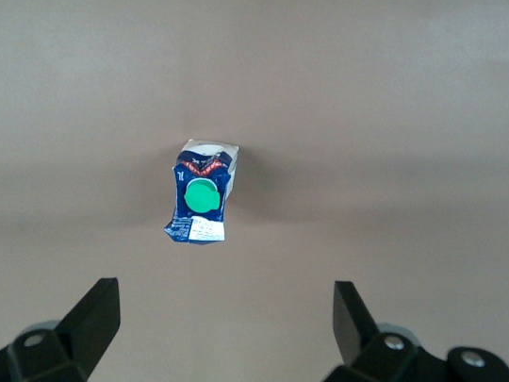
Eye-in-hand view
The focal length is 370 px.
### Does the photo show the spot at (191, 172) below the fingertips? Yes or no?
no

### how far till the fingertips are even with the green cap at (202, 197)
approximately 19.4 cm

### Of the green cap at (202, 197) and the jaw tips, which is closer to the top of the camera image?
the green cap at (202, 197)

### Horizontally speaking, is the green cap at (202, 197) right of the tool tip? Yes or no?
no

